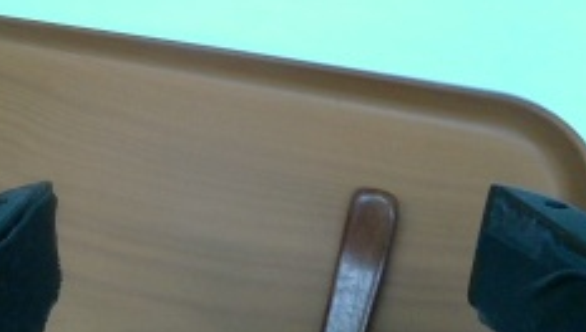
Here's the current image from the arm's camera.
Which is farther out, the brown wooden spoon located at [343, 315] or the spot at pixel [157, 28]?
the spot at pixel [157, 28]
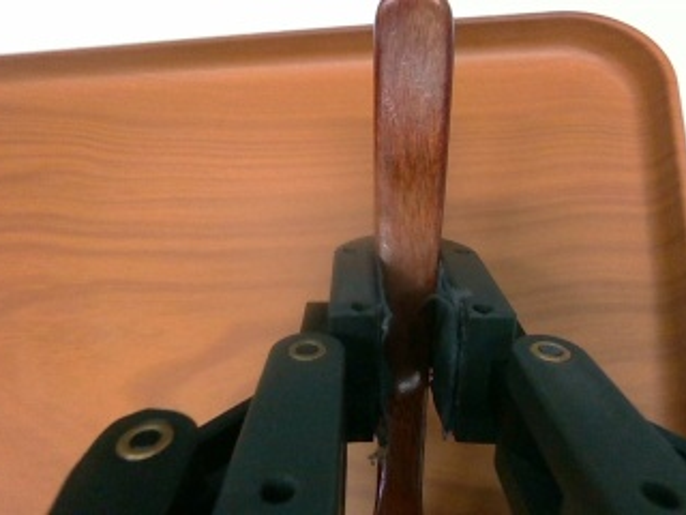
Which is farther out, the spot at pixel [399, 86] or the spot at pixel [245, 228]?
the spot at pixel [245, 228]
